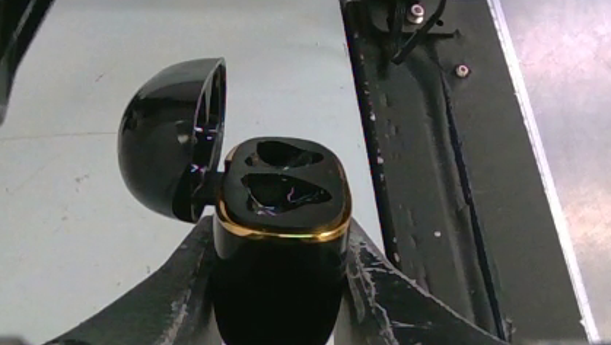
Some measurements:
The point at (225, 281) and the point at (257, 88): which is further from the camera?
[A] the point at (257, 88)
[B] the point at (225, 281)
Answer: A
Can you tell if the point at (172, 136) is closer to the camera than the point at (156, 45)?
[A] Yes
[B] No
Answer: A
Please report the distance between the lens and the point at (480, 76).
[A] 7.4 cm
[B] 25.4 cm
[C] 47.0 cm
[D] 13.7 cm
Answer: C
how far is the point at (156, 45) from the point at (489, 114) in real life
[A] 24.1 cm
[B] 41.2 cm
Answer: A
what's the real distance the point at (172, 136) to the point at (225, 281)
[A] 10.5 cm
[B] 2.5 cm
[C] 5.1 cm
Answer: B
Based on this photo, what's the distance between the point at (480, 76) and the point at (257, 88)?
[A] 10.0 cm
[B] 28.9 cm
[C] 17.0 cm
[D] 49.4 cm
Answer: C
